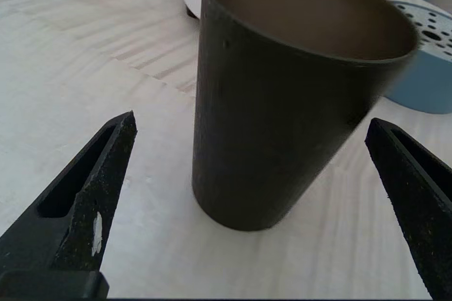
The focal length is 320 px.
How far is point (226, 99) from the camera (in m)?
0.117
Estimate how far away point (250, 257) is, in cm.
16.7
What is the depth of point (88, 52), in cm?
27.4
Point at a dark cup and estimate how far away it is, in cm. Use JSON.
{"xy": [310, 87], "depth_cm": 10.0}
